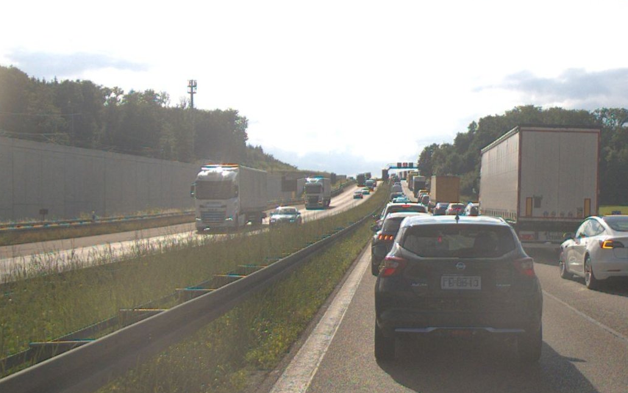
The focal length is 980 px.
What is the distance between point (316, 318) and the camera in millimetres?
14054

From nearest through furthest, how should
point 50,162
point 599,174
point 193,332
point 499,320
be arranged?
point 193,332, point 499,320, point 599,174, point 50,162

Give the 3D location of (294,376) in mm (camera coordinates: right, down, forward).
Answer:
(-176, 1600, 9272)

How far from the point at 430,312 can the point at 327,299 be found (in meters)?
7.56

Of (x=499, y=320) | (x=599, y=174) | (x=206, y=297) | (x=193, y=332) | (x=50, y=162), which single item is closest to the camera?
(x=193, y=332)

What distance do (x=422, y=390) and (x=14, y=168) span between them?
61.1m

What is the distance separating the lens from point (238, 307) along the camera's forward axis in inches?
450

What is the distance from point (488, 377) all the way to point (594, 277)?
1086 centimetres

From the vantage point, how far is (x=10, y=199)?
65.3 m

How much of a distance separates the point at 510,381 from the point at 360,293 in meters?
9.20

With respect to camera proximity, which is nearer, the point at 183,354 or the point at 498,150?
the point at 183,354

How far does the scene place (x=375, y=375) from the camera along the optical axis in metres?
9.30

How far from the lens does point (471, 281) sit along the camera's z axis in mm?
9671

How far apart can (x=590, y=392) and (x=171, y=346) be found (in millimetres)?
3515

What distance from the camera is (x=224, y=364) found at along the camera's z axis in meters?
9.30

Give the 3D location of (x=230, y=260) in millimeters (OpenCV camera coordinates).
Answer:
(-1233, 915, 14960)

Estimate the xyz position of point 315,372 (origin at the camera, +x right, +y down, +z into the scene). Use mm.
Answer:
(16, 1602, 9454)

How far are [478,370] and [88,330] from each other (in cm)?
385

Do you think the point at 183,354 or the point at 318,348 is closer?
the point at 183,354

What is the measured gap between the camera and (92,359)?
5.88 metres

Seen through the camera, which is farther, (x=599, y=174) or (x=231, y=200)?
(x=231, y=200)

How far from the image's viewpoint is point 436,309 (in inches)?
378

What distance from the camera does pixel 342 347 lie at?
11.1 meters
